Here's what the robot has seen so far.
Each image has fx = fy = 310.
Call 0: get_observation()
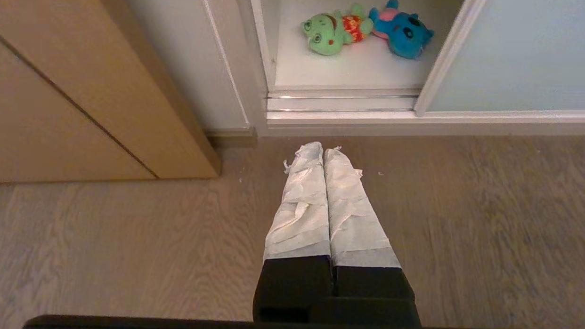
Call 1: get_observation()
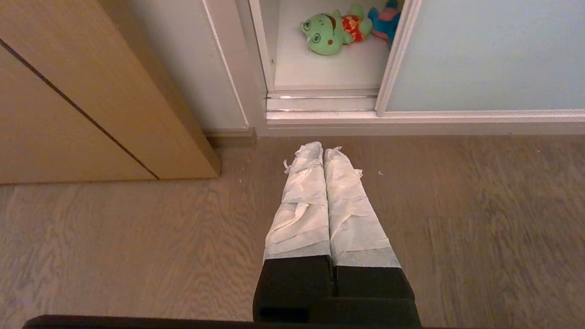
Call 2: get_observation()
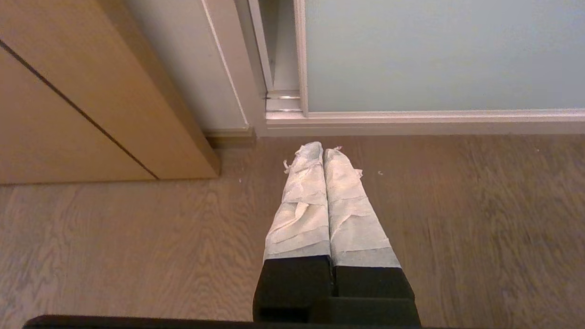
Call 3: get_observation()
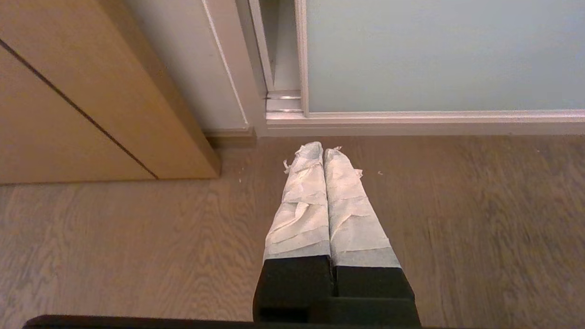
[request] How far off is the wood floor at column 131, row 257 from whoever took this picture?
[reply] 72.9 cm.
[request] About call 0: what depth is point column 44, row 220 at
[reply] 78.4 cm.
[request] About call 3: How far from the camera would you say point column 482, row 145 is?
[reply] 80.3 cm.
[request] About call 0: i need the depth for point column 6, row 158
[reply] 67.4 cm.
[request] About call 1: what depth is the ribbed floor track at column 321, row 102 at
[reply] 80.3 cm.
